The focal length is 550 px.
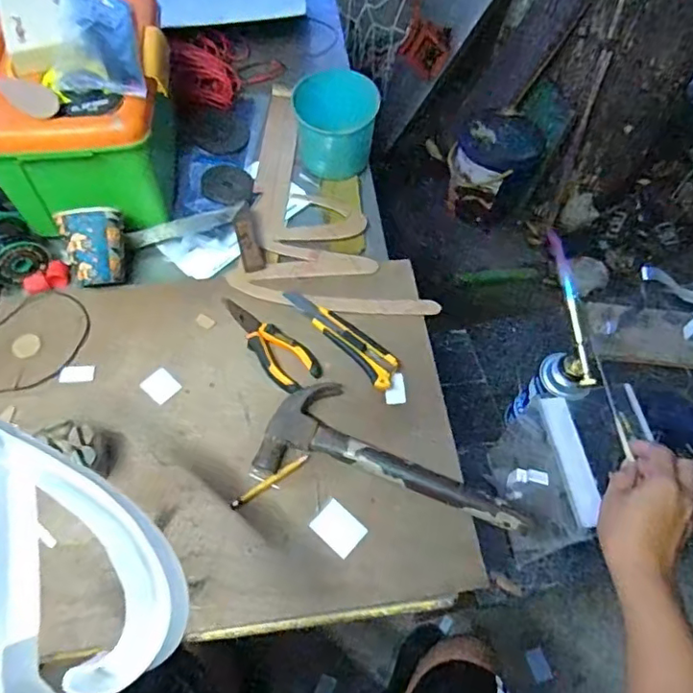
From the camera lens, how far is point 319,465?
0.597 m

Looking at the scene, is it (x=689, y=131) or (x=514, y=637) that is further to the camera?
(x=689, y=131)

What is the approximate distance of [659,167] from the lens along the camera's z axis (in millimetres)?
1601

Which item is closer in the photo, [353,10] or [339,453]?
[339,453]

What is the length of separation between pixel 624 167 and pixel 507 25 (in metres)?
0.523

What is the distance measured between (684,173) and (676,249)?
218 millimetres

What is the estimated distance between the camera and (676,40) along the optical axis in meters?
1.259

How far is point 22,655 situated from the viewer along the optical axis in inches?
13.79

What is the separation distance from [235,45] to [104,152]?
482mm

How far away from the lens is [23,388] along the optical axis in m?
0.647

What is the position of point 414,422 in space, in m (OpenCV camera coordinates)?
(0.079, 0.089, 0.642)

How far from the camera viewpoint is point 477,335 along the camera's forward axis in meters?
0.917

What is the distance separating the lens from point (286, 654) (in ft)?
3.792

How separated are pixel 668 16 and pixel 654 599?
1.295 m

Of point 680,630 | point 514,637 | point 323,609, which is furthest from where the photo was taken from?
point 514,637

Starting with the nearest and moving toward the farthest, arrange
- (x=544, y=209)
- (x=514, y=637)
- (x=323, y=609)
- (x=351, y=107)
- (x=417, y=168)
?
(x=323, y=609) < (x=351, y=107) < (x=514, y=637) < (x=544, y=209) < (x=417, y=168)

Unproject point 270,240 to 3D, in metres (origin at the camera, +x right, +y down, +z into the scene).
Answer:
(-0.107, -0.148, 0.773)

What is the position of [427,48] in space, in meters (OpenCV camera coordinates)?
(0.240, -0.883, 1.636)

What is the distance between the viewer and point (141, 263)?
29.81 inches

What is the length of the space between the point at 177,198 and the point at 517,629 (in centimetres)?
109.5

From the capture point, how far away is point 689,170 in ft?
5.256

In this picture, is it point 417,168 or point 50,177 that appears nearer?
point 50,177

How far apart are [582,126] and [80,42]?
120.5cm
